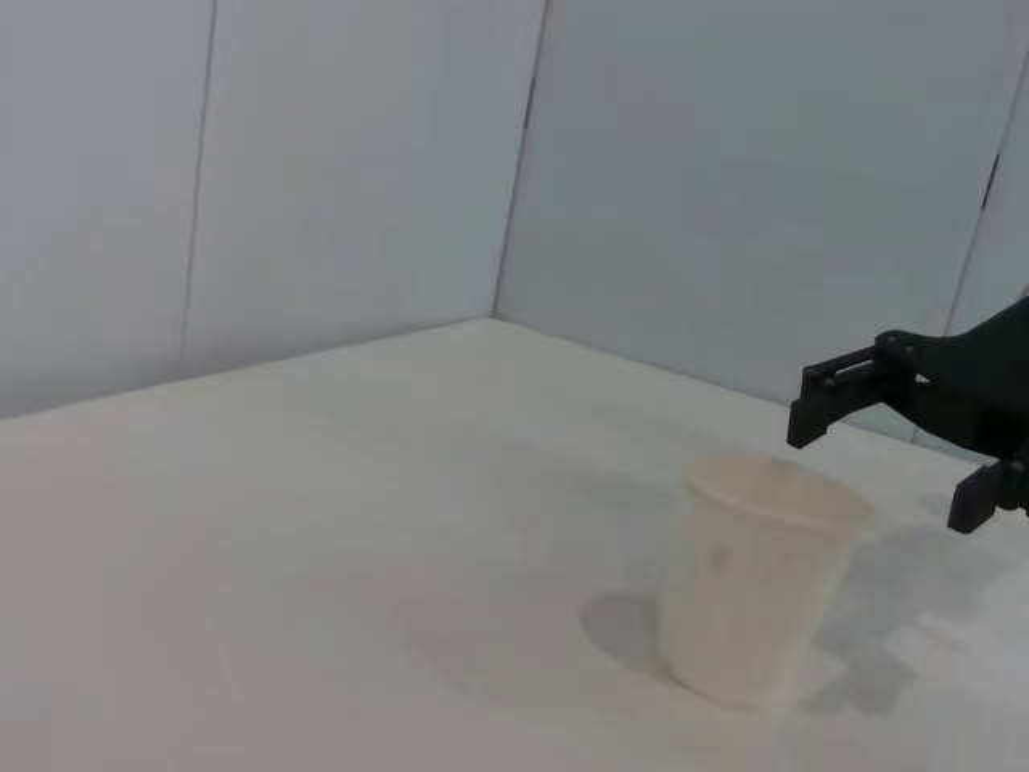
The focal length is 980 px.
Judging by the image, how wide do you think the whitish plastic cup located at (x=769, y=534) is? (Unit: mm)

Best guess: 58 millimeters.

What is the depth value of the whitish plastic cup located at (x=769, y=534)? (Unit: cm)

Roughly 34.6 centimeters.

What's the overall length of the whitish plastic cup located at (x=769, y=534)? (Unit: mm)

Roughly 99 millimeters.

